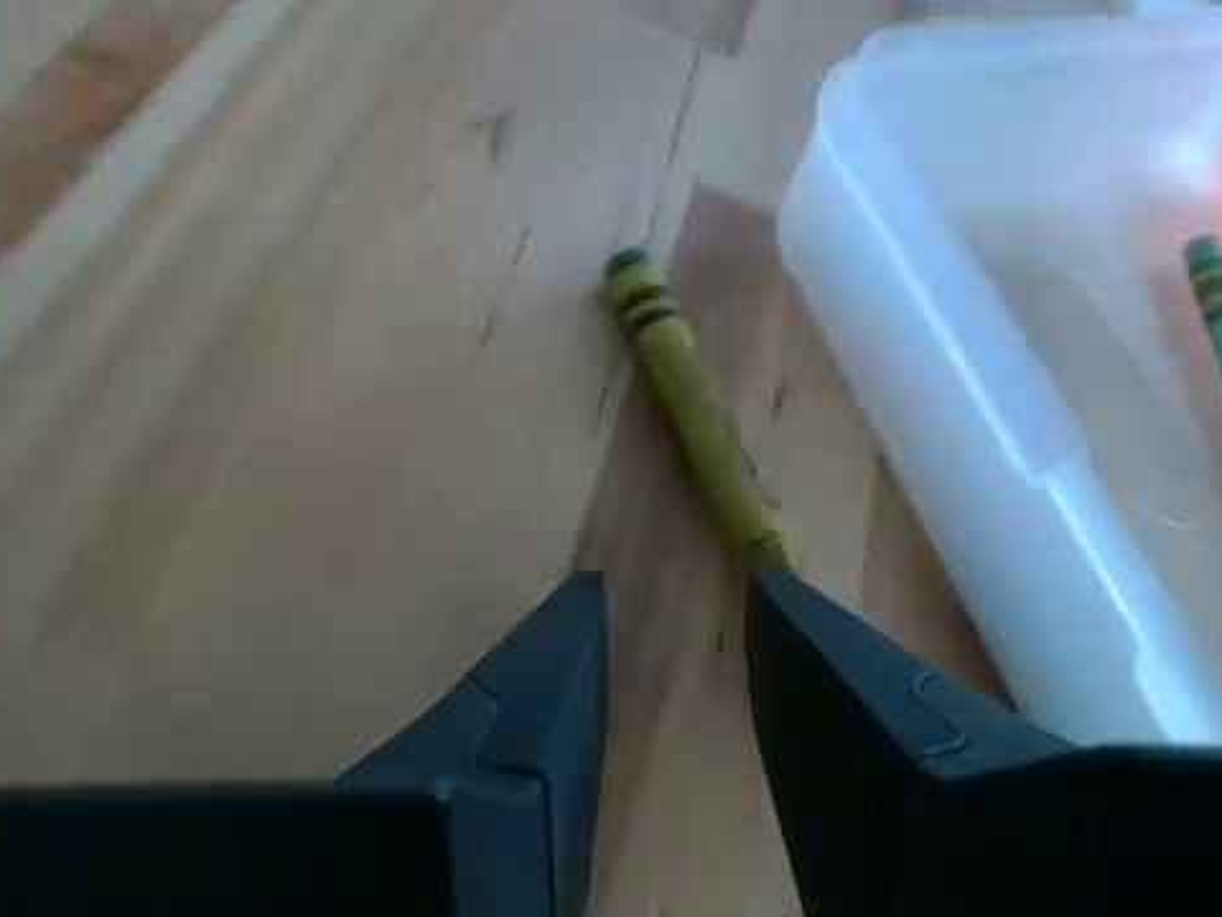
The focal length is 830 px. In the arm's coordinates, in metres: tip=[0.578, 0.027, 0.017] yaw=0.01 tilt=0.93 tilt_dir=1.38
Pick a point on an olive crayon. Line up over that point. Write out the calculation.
Olive crayon: pixel (693, 421)
Spot straight below the gripper: (656, 622)
Offset right in the picture ~ 0.003 m
Offset up in the picture ~ 0.029 m
Picture right, in the arm's axes = (cos(yaw), sin(yaw)) = (cos(0.01), sin(0.01)) = (1.000, 0.010)
Picture up, in the arm's axes = (-sin(yaw), cos(yaw)) = (-0.010, 1.000)
Move = offset right * picture right + offset up * picture up = 0.003 * (1.000, 0.010) + 0.029 * (-0.010, 1.000) = (0.003, 0.029) m
Target = tip + move = (0.578, 0.027) + (0.003, 0.029) = (0.581, 0.056) m
Length of the move = sqrt(0.003**2 + 0.029**2) = 0.029 m
Already lined up (within 0.02 m)? 0.029 >= 0.02, so no
